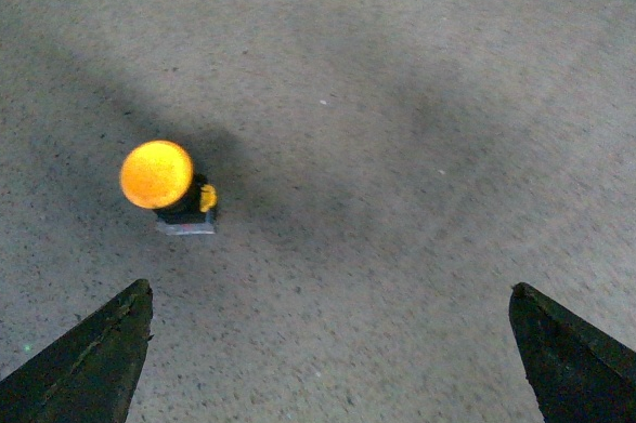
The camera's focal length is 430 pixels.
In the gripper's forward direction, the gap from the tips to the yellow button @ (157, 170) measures 130 mm.
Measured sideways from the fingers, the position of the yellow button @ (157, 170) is 82 mm to the left.
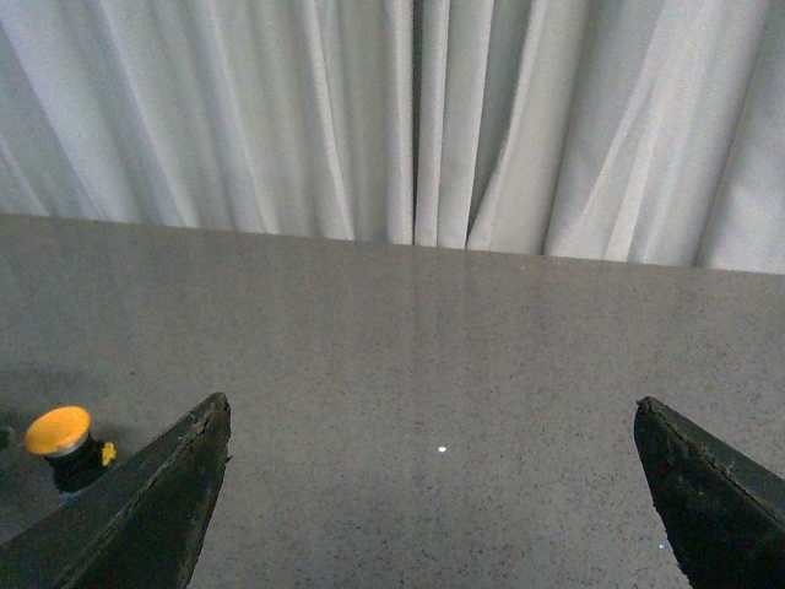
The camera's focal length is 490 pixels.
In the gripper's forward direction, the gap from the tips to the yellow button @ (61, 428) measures 157 mm.
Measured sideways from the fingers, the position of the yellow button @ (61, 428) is 226 mm to the left.
